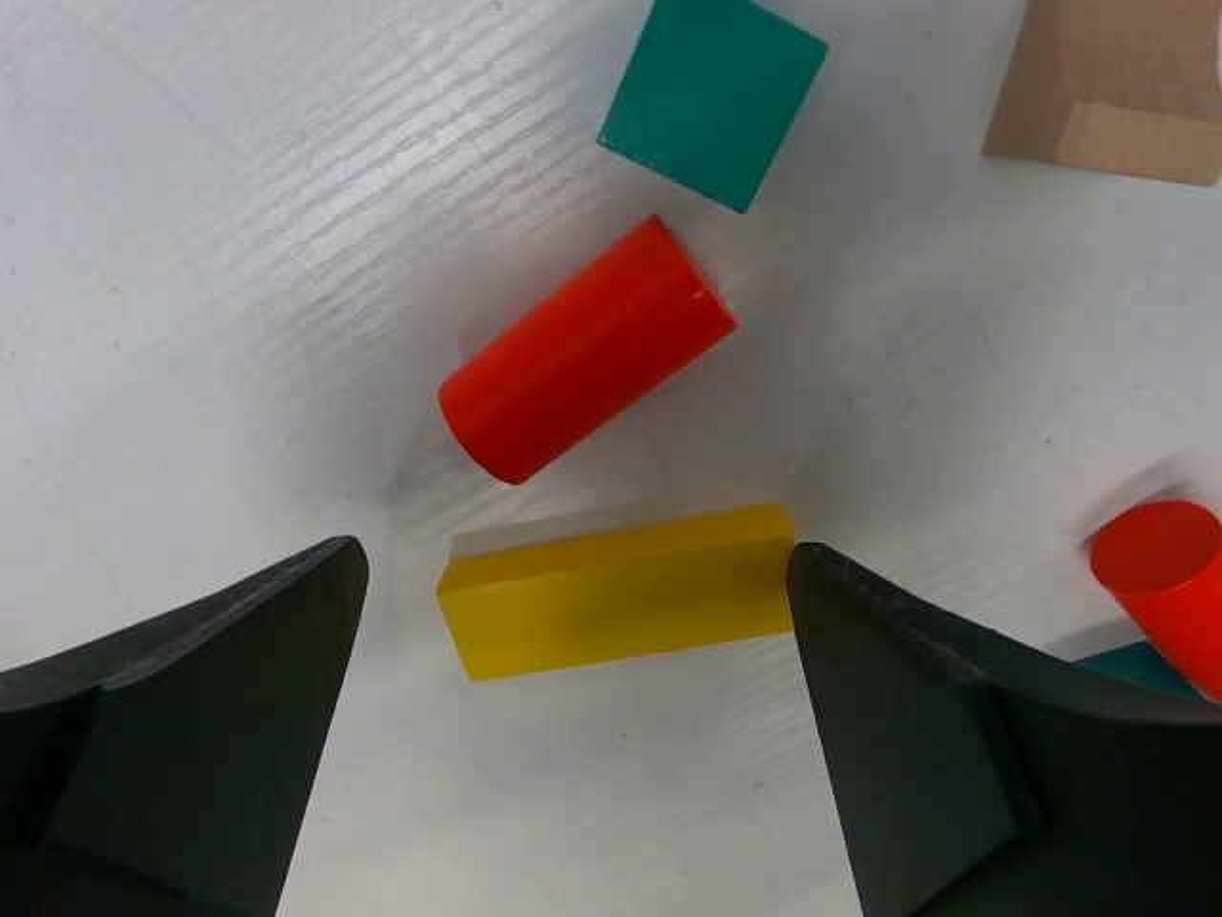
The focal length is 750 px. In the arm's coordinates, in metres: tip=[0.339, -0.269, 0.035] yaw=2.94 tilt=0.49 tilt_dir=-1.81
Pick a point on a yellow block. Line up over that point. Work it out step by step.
Yellow block: at (697, 581)
Going straight down, the gripper lands at: (576, 540)
Error right in the picture ≈ 0.025 m
Error up in the picture ≈ -0.006 m
Picture right, in the arm's axes = (cos(yaw), sin(yaw)) = (cos(2.94), sin(2.94)) = (-0.980, 0.200)
Picture up, in the arm's axes = (-sin(yaw), cos(yaw)) = (-0.200, -0.980)
Move = error right × picture right + error up × picture up = 0.025 × (-0.980, 0.200) + (-0.006) × (-0.200, -0.980) = (-0.023, 0.011) m
New position = tip + move = (0.339, -0.269) + (-0.023, 0.011) = (0.316, -0.258) m
Distance to move = √((-0.023)² + 0.011²) = 0.025 m
Lined up before moving (within 0.02 m)? 0.025 ≥ 0.02, so no
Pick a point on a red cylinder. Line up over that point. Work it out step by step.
Red cylinder: at (638, 314)
Going straight down, the gripper lands at: (576, 540)
Error right in the picture ≈ 0.010 m
Error up in the picture ≈ 0.051 m
Picture right, in the arm's axes = (cos(yaw), sin(yaw)) = (cos(2.94), sin(2.94)) = (-0.980, 0.200)
Picture up, in the arm's axes = (-sin(yaw), cos(yaw)) = (-0.200, -0.980)
Move = error right × picture right + error up × picture up = 0.010 × (-0.980, 0.200) + 0.051 × (-0.200, -0.980) = (-0.020, -0.048) m
New position = tip + move = (0.339, -0.269) + (-0.020, -0.048) = (0.319, -0.317) m
Distance to move = √((-0.020)² + (-0.048)²) = 0.052 m
Lined up before moving (within 0.02 m)? 0.052 ≥ 0.02, so no
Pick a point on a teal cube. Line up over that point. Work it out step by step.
Teal cube: at (718, 77)
Going straight down, the gripper lands at: (576, 540)
Error right in the picture ≈ 0.020 m
Error up in the picture ≈ 0.085 m
Picture right, in the arm's axes = (cos(yaw), sin(yaw)) = (cos(2.94), sin(2.94)) = (-0.980, 0.200)
Picture up, in the arm's axes = (-sin(yaw), cos(yaw)) = (-0.200, -0.980)
Move = error right × picture right + error up × picture up = 0.020 × (-0.980, 0.200) + 0.085 × (-0.200, -0.980) = (-0.037, -0.079) m
New position = tip + move = (0.339, -0.269) + (-0.037, -0.079) = (0.302, -0.348) m
Distance to move = √((-0.037)² + (-0.079)²) = 0.087 m
Lined up before moving (within 0.02 m)? 0.087 ≥ 0.02, so no
